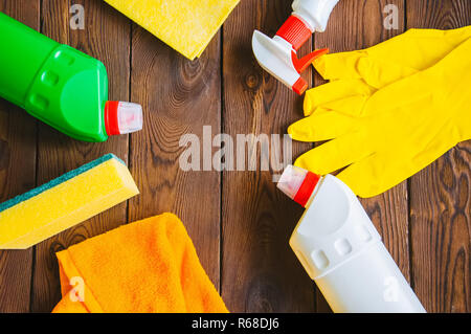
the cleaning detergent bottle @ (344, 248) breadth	9 cm
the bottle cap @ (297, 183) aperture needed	3 cm
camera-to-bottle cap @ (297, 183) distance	71 cm
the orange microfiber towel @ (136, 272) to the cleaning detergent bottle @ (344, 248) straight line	23 cm
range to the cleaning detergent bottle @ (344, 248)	69 cm
